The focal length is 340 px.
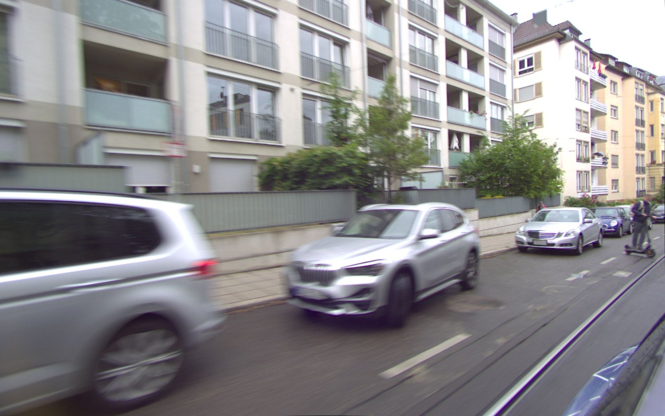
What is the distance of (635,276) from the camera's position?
23.1 ft

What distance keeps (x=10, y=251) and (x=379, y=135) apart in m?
10.3

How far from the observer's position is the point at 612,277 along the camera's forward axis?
279 inches

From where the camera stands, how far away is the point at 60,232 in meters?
2.47

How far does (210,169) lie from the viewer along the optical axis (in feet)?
39.0

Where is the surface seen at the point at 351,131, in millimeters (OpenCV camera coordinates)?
(859, -2589, 12798)

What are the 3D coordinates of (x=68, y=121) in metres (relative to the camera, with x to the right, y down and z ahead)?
(-6.87, -2.10, 9.11)

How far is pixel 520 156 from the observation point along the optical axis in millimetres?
20177

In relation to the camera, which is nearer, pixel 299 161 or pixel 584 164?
pixel 299 161

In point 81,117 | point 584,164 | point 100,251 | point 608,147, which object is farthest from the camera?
point 608,147

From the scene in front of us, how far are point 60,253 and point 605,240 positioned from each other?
18.0 m

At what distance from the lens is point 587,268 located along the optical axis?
816 cm

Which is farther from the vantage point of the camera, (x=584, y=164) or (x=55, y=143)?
(x=584, y=164)

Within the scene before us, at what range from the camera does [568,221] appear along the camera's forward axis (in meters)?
11.3

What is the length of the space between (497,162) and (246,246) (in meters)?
17.7

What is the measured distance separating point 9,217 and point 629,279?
941 cm

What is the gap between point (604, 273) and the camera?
293 inches

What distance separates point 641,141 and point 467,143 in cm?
3469

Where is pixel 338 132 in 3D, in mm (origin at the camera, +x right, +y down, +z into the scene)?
(389, -2672, 13380)

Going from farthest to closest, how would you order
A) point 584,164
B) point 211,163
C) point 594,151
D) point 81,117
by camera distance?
point 594,151 > point 584,164 > point 211,163 > point 81,117

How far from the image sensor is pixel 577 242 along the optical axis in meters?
10.6

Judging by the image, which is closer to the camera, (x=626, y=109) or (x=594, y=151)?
(x=594, y=151)

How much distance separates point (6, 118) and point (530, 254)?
14.8 meters
